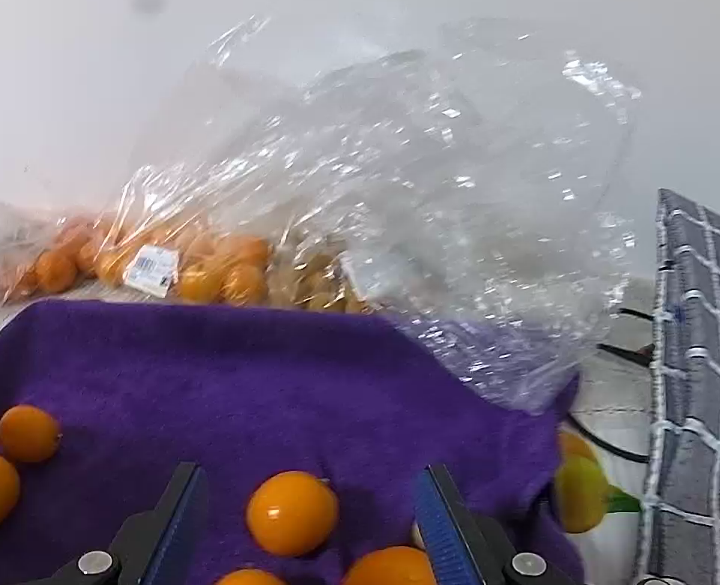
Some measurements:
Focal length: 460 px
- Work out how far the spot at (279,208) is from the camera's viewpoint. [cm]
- ~35.6 cm
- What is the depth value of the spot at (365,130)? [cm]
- ~31.6 cm
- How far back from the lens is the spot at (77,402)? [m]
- ~0.233 m
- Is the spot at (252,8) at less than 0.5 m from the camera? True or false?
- true
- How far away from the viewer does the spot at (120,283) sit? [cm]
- ~36.2 cm
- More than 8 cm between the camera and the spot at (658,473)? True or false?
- true
